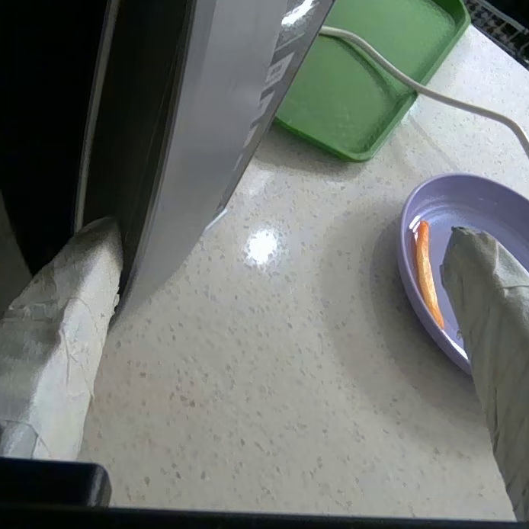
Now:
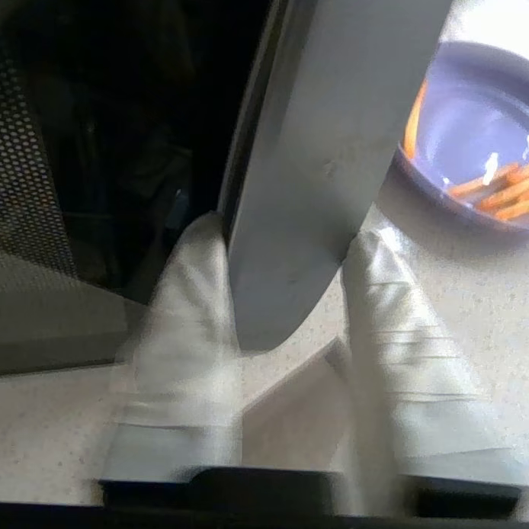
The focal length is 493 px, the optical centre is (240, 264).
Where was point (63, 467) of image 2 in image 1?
out of view
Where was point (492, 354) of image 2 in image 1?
out of view
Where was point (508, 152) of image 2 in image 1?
hidden
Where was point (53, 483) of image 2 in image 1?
out of view
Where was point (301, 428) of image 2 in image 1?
out of view
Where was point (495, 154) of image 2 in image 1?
hidden
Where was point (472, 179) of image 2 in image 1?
hidden
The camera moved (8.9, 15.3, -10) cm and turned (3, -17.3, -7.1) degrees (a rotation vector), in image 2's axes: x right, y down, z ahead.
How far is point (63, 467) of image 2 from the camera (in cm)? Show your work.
Match in image 1: out of view, so can't triangulate
Depth by eye ~ 23.0 cm
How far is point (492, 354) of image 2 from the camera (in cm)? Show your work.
Match in image 1: out of view, so can't triangulate
Depth by eye ~ 31.7 cm
